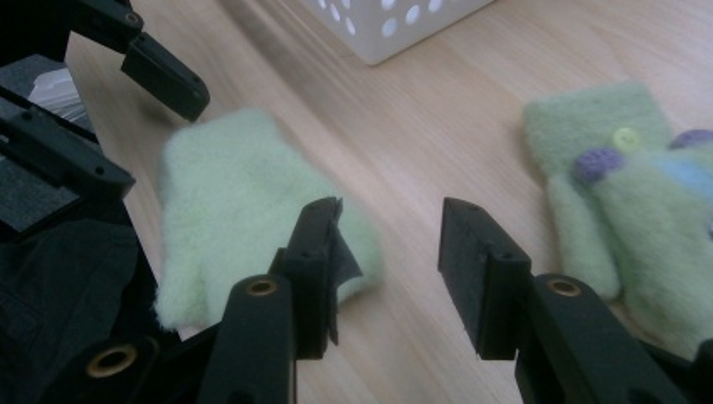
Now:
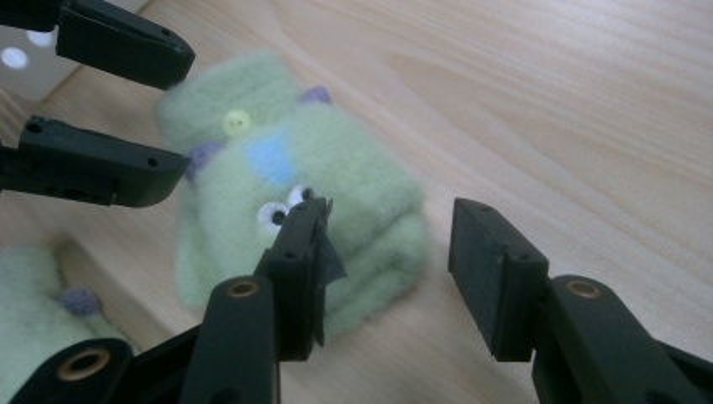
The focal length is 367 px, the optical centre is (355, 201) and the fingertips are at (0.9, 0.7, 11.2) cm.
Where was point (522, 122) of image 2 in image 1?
out of view
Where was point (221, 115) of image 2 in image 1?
[611, 128]
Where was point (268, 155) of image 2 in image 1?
[695, 177]
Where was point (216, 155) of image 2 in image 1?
[627, 162]
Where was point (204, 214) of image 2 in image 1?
[632, 211]
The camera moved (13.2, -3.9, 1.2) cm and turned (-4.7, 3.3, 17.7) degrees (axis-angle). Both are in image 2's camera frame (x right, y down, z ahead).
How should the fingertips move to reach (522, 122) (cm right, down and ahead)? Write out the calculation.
Same point in image 1: out of view, so can't triangulate
Estimated depth ≈ 13.7 cm
Right of the camera = (x − centre x) × depth / focal length = (522 − 355) × 13.7 / 367 = 6.2 cm
Down from the camera = (y − centre y) × depth / focal length = (122 − 201) × 13.7 / 367 = -2.9 cm
From the fingertips = (right, down, depth) − fingertips = (6.2, -2.9, 13.7) − (0.9, 0.7, 11.2) = (5.3, -3.6, 2.5) cm
If I closed now, would that point be between the fingertips? no
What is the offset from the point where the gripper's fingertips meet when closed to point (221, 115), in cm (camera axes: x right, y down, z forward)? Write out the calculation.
Same point in image 1: (611, 128)
Lens distortion: small
Without the rotation = (611, 128) rotated by (4.7, -3.3, -17.7) degrees = (550, 28)
Shift in x = 550 − 221 = 329 px
Pixels from centre = 550 − 355 = 195 px
Depth = (focal length × move right − pixels from centre × move ahead) / shift = (367 × 13.2 − 195 × 1.2) / 329 = (4844.4 − 234) / 329 = 4610.4 / 329 = 14.0 cm
Right of the camera = (x − centre x) × depth / focal length = (221 − 355) × 14.0 / 367 = -5.1 cm
Down from the camera = (y − centre y) × depth / focal length = (115 − 201) × 14.0 / 367 = -3.3 cm
From the fingertips = (right, down, depth) − fingertips = (-5.1, -3.3, 14.0) − (0.9, 0.7, 11.2) = (-6.0, -4.0, 2.8) cm
If I closed now, would that point be between the fingertips? no
